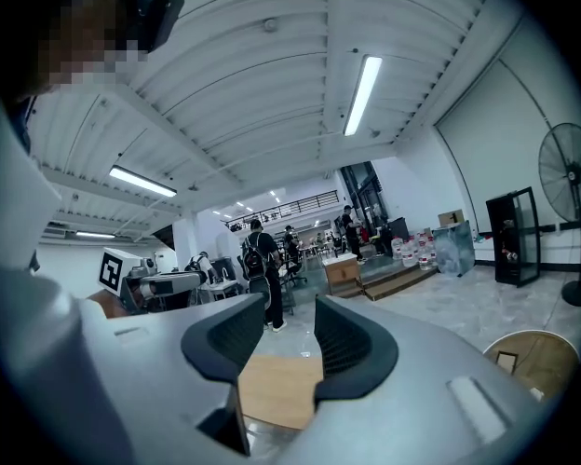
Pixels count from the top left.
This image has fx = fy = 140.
Estimate the distance from the camera to the surface at (284, 328). (in feet) Roughly is fine.

7ft.

I need to know if the surface at (243, 168) is closer than 4.2ft to the camera.

No.

If you stretched a string from the surface at (353, 238) straight to the surface at (269, 99), how long would it be (feet)? Roughly is fine.

11ft.

I'm wondering how far the surface at (412, 147) is from the surface at (304, 118). (in feet) Roughly is fine.

8ft.

Which is the closer of the two, the surface at (353, 238) or the surface at (318, 155)?

The surface at (318, 155).

